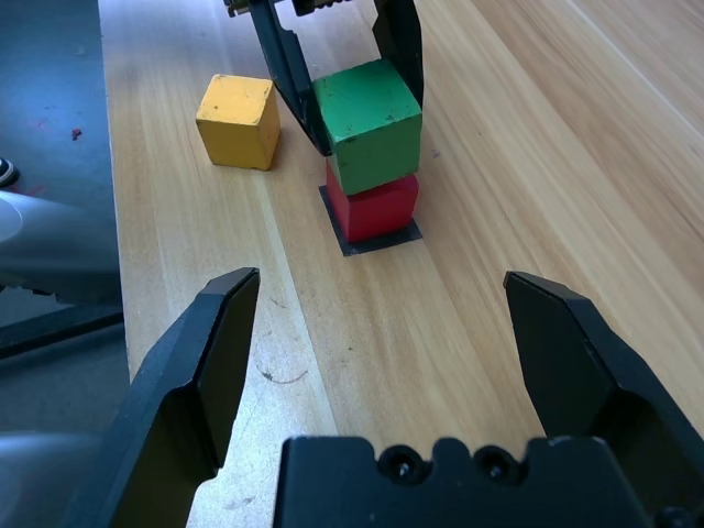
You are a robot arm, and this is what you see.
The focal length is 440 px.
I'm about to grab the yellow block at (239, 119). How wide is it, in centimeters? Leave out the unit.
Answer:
5.5
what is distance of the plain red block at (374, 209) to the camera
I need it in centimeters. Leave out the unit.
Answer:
23.3
